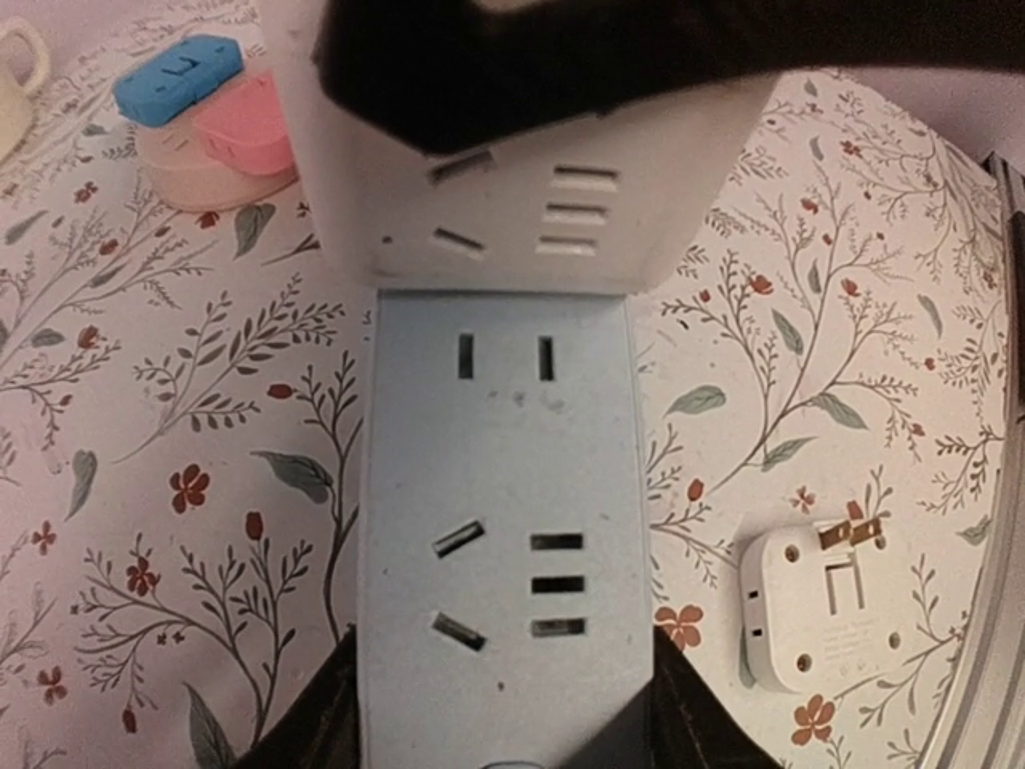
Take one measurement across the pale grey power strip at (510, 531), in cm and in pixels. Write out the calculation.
Physical size ≈ 4.1 cm
Endpoints: (362, 531), (646, 531)
Size in pixels = 646 − 362 = 284 px
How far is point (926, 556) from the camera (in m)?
0.168
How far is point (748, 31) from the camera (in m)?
0.032
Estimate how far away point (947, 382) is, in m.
0.211
